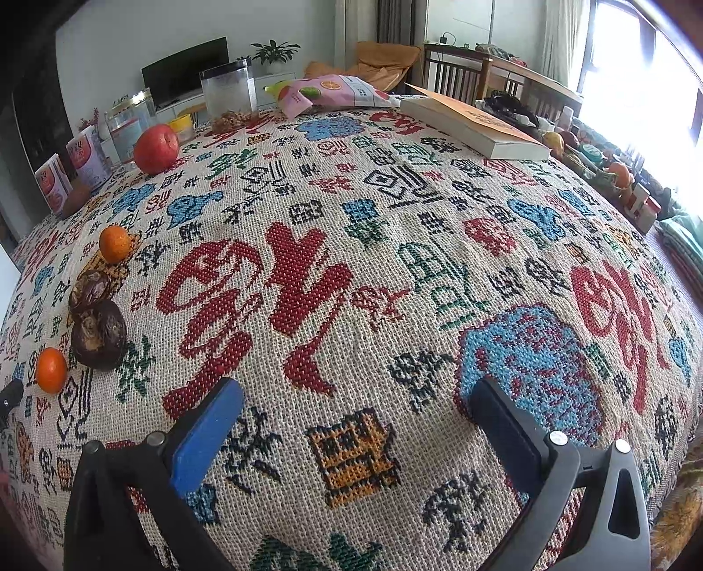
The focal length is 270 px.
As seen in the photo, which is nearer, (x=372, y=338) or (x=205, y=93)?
(x=372, y=338)

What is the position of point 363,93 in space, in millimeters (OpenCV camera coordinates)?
(13, -331, 335)

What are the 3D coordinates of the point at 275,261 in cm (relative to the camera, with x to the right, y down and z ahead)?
(-4.7, -2.4, 15.4)

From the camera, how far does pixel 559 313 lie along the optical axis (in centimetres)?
13.0

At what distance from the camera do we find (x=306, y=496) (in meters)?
0.083

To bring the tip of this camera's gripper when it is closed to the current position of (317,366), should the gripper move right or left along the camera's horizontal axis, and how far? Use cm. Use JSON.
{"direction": "left", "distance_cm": 1.8}

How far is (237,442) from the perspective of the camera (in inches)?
3.76

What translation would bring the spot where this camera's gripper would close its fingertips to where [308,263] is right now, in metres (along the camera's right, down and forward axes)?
(-0.028, -0.059, 0.024)

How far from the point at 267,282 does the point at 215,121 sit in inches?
14.60

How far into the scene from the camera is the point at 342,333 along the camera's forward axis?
12.6cm

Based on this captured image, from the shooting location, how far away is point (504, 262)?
15.4cm

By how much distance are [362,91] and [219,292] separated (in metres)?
0.394

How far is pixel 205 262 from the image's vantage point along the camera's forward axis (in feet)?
0.512

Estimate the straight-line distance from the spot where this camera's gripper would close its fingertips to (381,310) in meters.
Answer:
0.035

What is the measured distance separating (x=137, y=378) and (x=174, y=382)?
0.094 ft

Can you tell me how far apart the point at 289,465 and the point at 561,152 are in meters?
0.704

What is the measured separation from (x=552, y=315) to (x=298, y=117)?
0.412 meters

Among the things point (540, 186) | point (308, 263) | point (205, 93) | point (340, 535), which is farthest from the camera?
point (205, 93)

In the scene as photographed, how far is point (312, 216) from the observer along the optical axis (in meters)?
0.179

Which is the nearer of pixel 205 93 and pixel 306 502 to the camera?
pixel 306 502

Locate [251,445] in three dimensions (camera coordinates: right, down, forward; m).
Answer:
(-0.043, 0.059, 0.095)

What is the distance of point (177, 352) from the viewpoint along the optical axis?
0.118 meters

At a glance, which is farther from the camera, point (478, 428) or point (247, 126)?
point (247, 126)

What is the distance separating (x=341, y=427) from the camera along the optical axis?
3.99 inches

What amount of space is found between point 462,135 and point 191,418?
371mm

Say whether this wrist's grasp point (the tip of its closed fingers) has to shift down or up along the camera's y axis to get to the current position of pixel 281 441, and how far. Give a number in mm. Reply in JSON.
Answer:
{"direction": "down", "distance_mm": 20}

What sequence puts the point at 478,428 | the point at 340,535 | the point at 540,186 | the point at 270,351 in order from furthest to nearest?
the point at 540,186 > the point at 270,351 > the point at 478,428 > the point at 340,535
